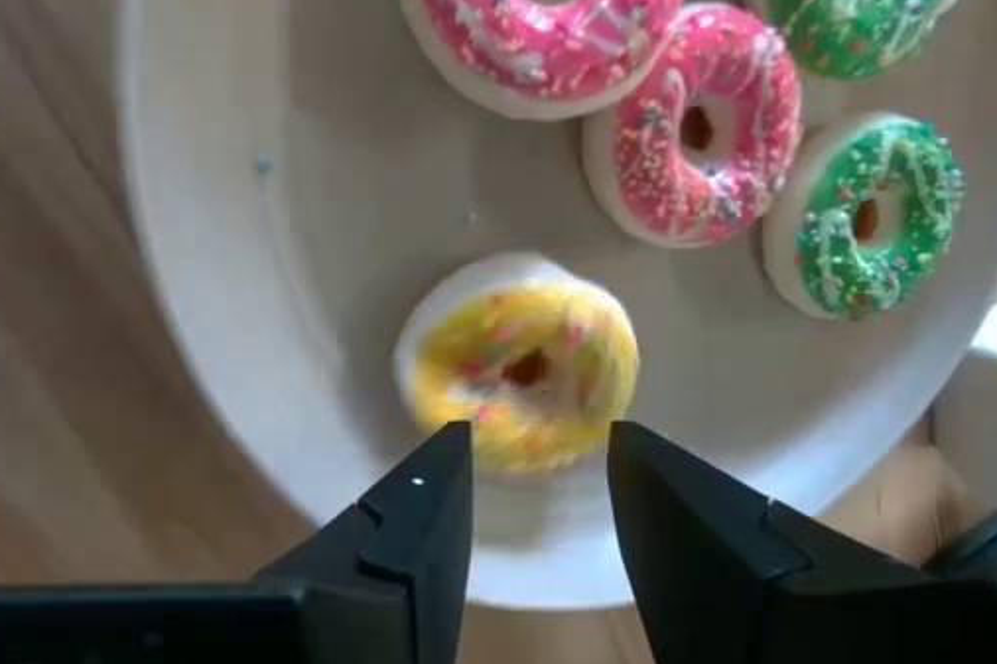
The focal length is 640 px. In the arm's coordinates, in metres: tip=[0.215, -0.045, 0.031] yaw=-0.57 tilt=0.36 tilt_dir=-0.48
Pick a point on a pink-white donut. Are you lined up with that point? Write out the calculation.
Pink-white donut: at (538, 56)
Spot straight below the gripper: (507, 397)
Error right in the image ≈ 0.003 m
Error up in the image ≈ 0.062 m
Image right, in the arm's axes = (cos(yaw), sin(yaw)) = (cos(-0.57), sin(-0.57)) = (0.842, -0.540)
Image up, in the arm's axes = (-sin(yaw), cos(yaw)) = (0.540, 0.842)
Move = error right · image right + error up · image up = 0.003 · (0.842, -0.540) + 0.062 · (0.540, 0.842) = (0.036, 0.051) m
Target = tip + move = (0.215, -0.045) + (0.036, 0.051) = (0.251, 0.006) m
Distance to move = √(0.036² + 0.051²) = 0.062 m
Lined up (within 0.02 m)? 0.062 ≥ 0.02, so no
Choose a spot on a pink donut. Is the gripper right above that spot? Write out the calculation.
Pink donut: at (690, 146)
Spot straight below the gripper: (507, 397)
Error right in the image ≈ 0.043 m
Error up in the image ≈ 0.048 m
Image right, in the arm's axes = (cos(yaw), sin(yaw)) = (cos(-0.57), sin(-0.57)) = (0.842, -0.540)
Image up, in the arm's axes = (-sin(yaw), cos(yaw)) = (0.540, 0.842)
Move = error right · image right + error up · image up = 0.043 · (0.842, -0.540) + 0.048 · (0.540, 0.842) = (0.062, 0.017) m
Target = tip + move = (0.215, -0.045) + (0.062, 0.017) = (0.277, -0.028) m
Distance to move = √(0.062² + 0.017²) = 0.064 m
Lined up (within 0.02 m)? 0.064 ≥ 0.02, so no
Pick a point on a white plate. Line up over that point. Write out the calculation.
White plate: at (328, 180)
Spot straight below the gripper: (507, 397)
Error right in the image ≈ -0.030 m
Error up in the image ≈ 0.043 m
Image right, in the arm's axes = (cos(yaw), sin(yaw)) = (cos(-0.57), sin(-0.57)) = (0.842, -0.540)
Image up, in the arm's axes = (-sin(yaw), cos(yaw)) = (0.540, 0.842)
Move = error right · image right + error up · image up = -0.030 · (0.842, -0.540) + 0.043 · (0.540, 0.842) = (-0.002, 0.052) m
Target = tip + move = (0.215, -0.045) + (-0.002, 0.052) = (0.213, 0.007) m
Distance to move = √((-0.002)² + 0.052²) = 0.052 m
Lined up already (within 0.02 m)? 0.052 ≥ 0.02, so no
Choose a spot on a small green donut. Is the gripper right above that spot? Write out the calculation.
Small green donut: at (862, 219)
Spot straight below the gripper: (507, 397)
Error right in the image ≈ 0.098 m
Error up in the image ≈ 0.029 m
Image right, in the arm's axes = (cos(yaw), sin(yaw)) = (cos(-0.57), sin(-0.57)) = (0.842, -0.540)
Image up, in the arm's axes = (-sin(yaw), cos(yaw)) = (0.540, 0.842)
Move = error right · image right + error up · image up = 0.098 · (0.842, -0.540) + 0.029 · (0.540, 0.842) = (0.098, -0.029) m
Target = tip + move = (0.215, -0.045) + (0.098, -0.029) = (0.313, -0.074) m
Distance to move = √(0.098² + (-0.029)²) = 0.102 m
Lined up (within 0.02 m)? 0.102 ≥ 0.02, so no
